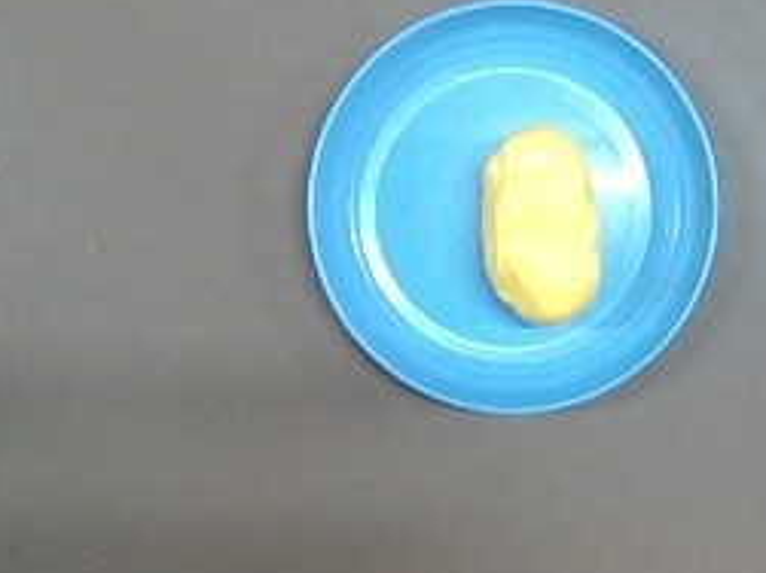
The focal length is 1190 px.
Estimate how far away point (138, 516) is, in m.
0.60
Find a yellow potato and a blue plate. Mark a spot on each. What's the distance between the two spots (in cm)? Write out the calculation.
Yellow potato: pixel (538, 199), depth: about 53.5 cm
Blue plate: pixel (477, 71), depth: about 57.2 cm
Offset across the image: about 7.4 cm
Depth offset = 57.2 - 53.5 = 3.7 cm
Straight-line distance = sqrt(offset across the image^2 + depth offset^2) = sqrt(7.4^2 + 3.7^2) = 8.3 cm
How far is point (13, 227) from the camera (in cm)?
58.9
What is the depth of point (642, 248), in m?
0.58
